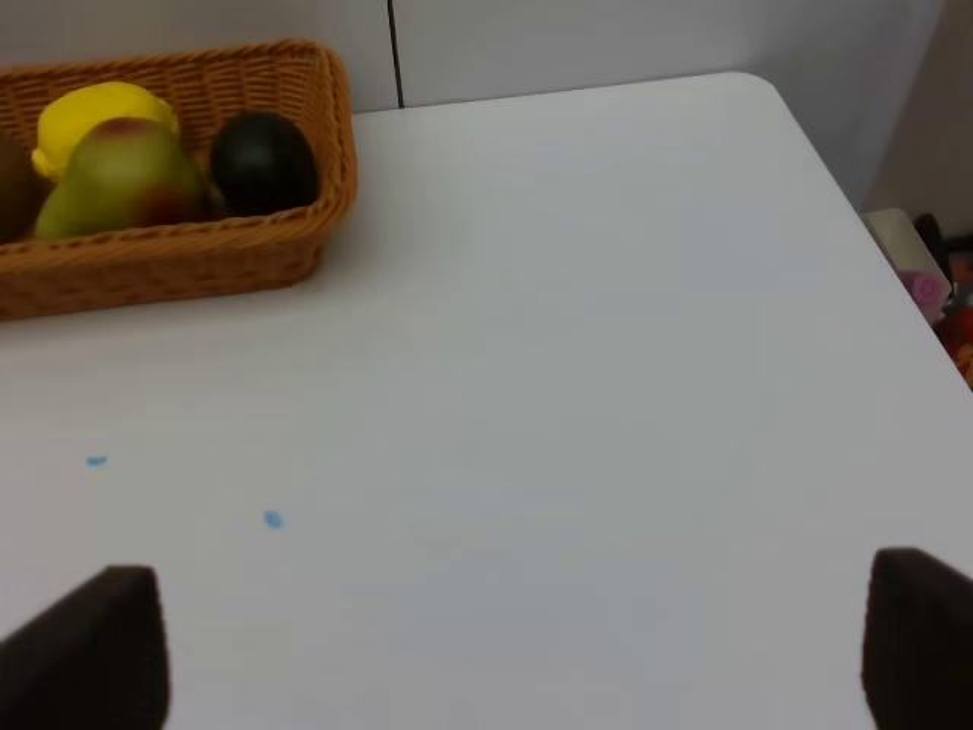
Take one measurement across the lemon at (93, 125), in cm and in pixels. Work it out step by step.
True span ~ 7.9 cm
Opposite edges: (37, 146), (162, 100)
Span in the image = sqrt((162 - 37)**2 + (146 - 100)**2) = 133 px
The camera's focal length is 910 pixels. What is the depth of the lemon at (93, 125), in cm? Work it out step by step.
Depth = focal length * true span / span in the image = 910 * 7.9 / 133 = 54.1 cm
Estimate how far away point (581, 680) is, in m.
0.39
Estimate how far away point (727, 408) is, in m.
0.49
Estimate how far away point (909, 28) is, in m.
0.71
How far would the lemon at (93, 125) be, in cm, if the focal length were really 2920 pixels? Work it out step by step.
Depth = focal length * true span / span in the image = 2920 * 7.9 / 133 = 173.4 cm
